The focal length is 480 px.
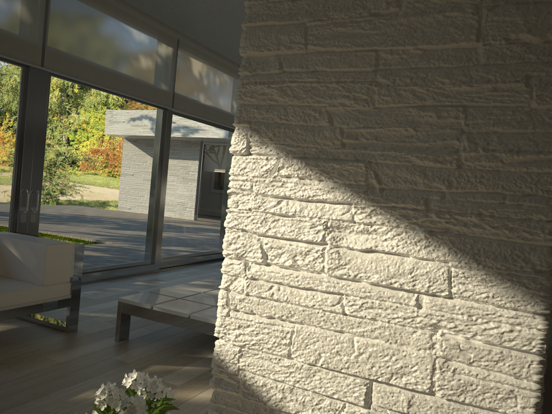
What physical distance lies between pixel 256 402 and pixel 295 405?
0.11 m

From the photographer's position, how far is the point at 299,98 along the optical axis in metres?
1.07

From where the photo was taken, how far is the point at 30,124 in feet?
14.3

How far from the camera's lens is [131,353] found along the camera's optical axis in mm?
3133

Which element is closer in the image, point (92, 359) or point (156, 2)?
point (92, 359)

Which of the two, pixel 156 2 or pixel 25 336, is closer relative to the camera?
pixel 25 336

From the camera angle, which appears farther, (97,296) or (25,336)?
(97,296)

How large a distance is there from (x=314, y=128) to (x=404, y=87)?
0.69ft

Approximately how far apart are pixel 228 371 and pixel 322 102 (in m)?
0.66

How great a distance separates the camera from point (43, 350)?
3052 millimetres

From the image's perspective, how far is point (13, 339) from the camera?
3208 mm

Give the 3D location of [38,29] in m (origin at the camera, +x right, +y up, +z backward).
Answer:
(-2.14, 1.54, -4.31)

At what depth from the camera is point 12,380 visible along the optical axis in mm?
2580

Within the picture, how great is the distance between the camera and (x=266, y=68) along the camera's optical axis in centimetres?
112

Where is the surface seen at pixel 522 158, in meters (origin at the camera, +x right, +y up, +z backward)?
(0.45, 0.08, -0.87)

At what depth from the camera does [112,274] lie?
17.8 ft

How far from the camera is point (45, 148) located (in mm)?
4539

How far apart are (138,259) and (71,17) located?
109 inches

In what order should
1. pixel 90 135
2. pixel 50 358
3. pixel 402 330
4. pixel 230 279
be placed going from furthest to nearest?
pixel 90 135
pixel 50 358
pixel 230 279
pixel 402 330

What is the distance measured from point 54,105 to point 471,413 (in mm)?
4658

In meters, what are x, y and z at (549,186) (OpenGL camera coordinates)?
(0.49, 0.03, -0.86)

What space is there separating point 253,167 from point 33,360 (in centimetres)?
248

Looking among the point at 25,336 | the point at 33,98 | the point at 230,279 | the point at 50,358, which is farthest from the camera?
the point at 33,98
